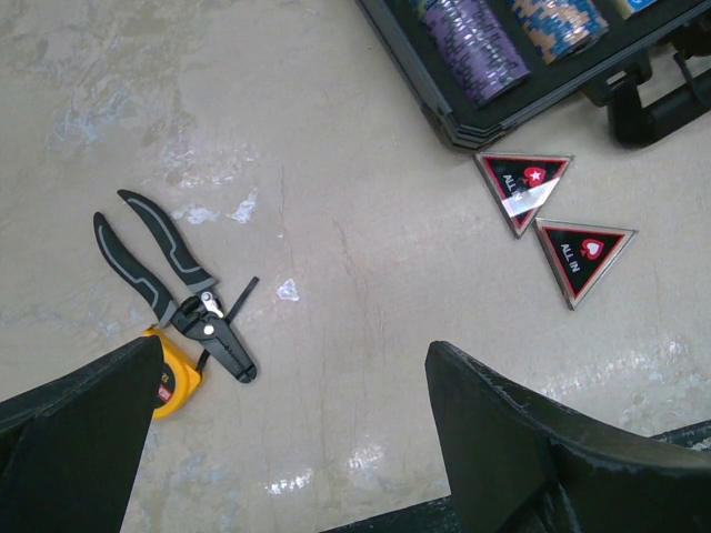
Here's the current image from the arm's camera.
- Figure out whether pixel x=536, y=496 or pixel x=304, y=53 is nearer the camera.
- Pixel x=536, y=496.
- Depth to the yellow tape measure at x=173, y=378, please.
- 340 millimeters.
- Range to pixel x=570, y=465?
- 69 millimeters.
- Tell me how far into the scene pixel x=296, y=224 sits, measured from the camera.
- 362 millimeters.
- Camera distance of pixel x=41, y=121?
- 367 millimeters.
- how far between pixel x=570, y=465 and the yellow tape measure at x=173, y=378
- 321 millimeters.
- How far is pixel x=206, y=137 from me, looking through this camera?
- 364 millimeters.
